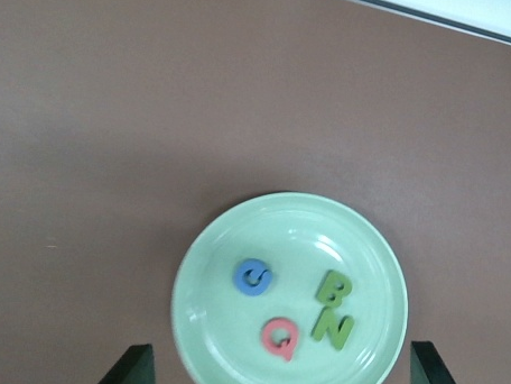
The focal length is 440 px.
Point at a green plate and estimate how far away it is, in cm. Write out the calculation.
Position in the image: (319, 248)
Edge pixels: (172, 310), (407, 310)
Apparent size = 407 - 172 = 235 px
Physical size: about 20.2 cm
Distance = focal length * physical size / apparent size = 440 * 20.2 / 235 = 37.8 cm
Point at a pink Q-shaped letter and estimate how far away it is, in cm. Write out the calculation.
Position in the image: (284, 349)
Edge pixels: (263, 328), (296, 344)
Apparent size = sqrt((296 - 263)^2 + (344 - 328)^2) = 37 px
Physical size: about 3.3 cm
Distance = focal length * physical size / apparent size = 440 * 3.3 / 37 = 39.2 cm
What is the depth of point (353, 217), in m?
0.38
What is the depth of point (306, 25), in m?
0.39
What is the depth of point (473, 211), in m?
0.40
